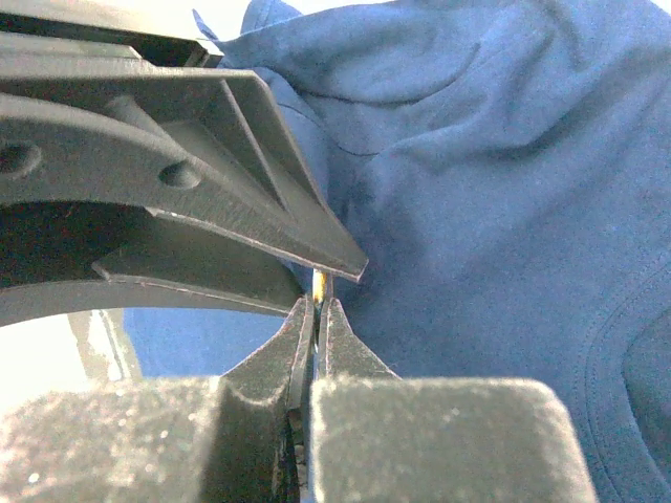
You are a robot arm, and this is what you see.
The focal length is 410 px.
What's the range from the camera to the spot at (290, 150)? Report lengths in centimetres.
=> 14cm
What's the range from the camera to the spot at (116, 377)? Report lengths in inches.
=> 16in
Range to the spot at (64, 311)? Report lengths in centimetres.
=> 12cm
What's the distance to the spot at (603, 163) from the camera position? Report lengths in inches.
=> 7in
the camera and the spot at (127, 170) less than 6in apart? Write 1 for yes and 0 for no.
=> 1
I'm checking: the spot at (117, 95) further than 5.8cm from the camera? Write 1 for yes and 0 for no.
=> 1
